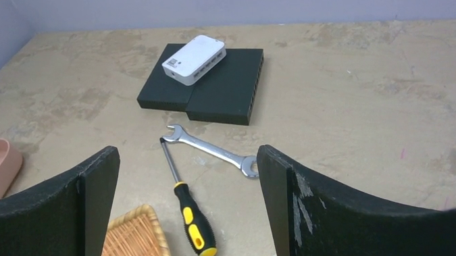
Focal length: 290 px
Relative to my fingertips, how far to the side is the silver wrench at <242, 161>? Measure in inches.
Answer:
right by 2.9
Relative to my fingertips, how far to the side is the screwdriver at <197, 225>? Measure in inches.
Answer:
right by 0.3
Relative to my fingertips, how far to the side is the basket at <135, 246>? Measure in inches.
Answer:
left by 2.6
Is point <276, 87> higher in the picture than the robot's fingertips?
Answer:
yes
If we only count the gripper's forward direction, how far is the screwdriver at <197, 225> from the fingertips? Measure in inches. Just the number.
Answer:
2.0
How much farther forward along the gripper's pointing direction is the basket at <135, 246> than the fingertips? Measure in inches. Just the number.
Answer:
1.4
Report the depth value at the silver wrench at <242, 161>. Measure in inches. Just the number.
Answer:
16.1
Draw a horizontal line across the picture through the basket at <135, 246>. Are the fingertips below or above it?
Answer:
above
